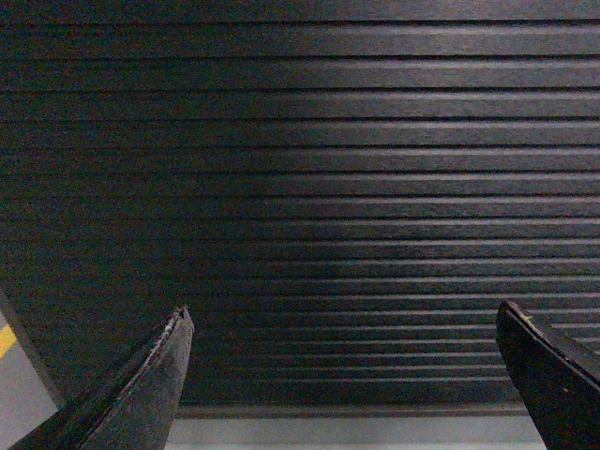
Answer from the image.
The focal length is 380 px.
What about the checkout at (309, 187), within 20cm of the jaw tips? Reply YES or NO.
NO
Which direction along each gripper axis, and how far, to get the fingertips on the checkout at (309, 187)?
left by 0.8cm; down by 6.3cm; forward by 22.8cm
